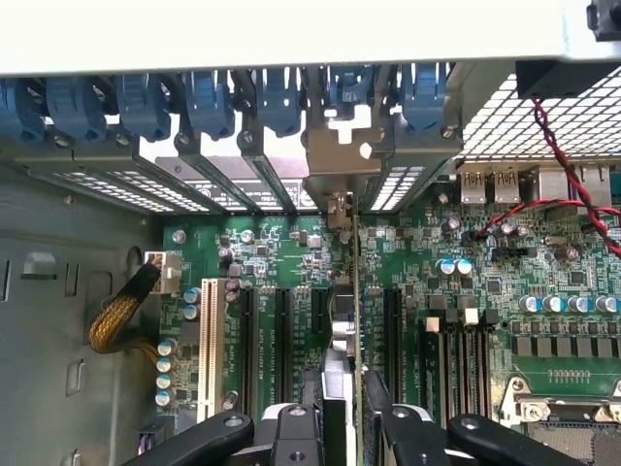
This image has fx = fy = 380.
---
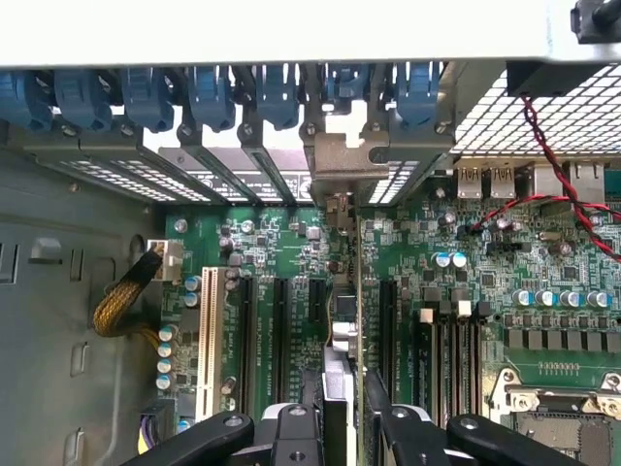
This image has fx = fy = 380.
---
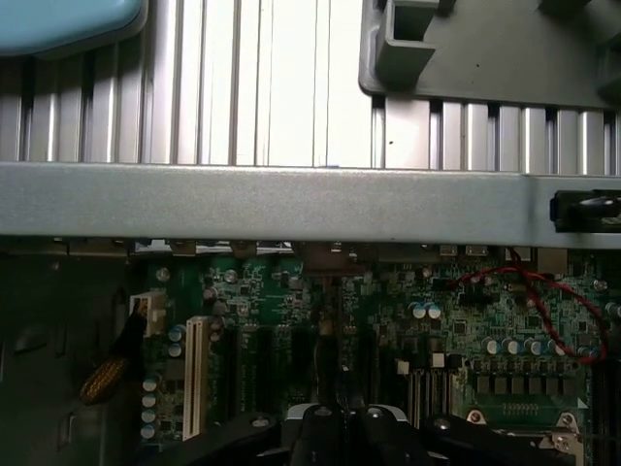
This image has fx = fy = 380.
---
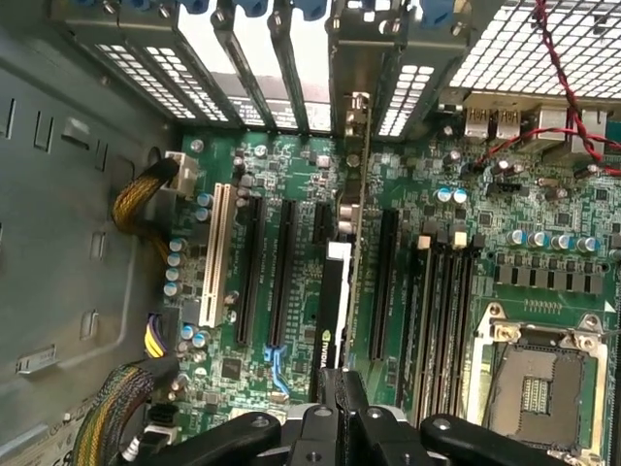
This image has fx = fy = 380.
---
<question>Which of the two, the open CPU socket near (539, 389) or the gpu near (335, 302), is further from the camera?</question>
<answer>Between the open CPU socket near (539, 389) and the gpu near (335, 302), the object deeper in the scene is the open CPU socket.</answer>
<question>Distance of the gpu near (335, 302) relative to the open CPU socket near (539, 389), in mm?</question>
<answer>In the real scene, the open CPU socket near (539, 389) and the gpu near (335, 302) are separated by 153 millimeters, point to point.</answer>
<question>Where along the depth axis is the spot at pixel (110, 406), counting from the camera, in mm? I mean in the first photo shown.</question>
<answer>The depth at the spot at pixel (110, 406) is 190 millimeters.</answer>
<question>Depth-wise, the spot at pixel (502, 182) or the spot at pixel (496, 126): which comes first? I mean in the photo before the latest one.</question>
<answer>In the depth comparison of the spot at pixel (502, 182) and the spot at pixel (496, 126), the closer one is the spot at pixel (502, 182).</answer>
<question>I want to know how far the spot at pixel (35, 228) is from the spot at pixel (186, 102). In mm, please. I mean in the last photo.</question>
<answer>The spot at pixel (35, 228) and the spot at pixel (186, 102) are 100 millimeters apart.</answer>
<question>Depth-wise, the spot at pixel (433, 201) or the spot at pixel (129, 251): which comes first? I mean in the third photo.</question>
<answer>Of the spot at pixel (433, 201) and the spot at pixel (129, 251), the shallower in depth is the spot at pixel (433, 201).</answer>
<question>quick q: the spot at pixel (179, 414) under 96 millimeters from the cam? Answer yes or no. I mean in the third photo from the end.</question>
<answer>No.</answer>
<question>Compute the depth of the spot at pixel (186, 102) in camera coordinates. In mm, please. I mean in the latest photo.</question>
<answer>The depth of the spot at pixel (186, 102) is 205 millimeters.</answer>
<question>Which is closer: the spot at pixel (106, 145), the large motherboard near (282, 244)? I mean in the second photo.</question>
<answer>Between the spot at pixel (106, 145) and the large motherboard near (282, 244), the one closer to the camera is the spot at pixel (106, 145).</answer>
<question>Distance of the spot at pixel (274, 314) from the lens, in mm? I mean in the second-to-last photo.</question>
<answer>The depth at the spot at pixel (274, 314) is 234 millimeters.</answer>
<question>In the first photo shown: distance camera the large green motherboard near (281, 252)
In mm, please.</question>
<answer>From the lens, the large green motherboard near (281, 252) is about 225 millimeters away.</answer>
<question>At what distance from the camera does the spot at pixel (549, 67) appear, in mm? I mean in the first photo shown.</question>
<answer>Looking through the camera, the spot at pixel (549, 67) is about 83 millimeters away.</answer>
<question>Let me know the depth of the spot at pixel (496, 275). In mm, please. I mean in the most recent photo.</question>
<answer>In camera coordinates, the spot at pixel (496, 275) has a depth of 226 millimeters.</answer>
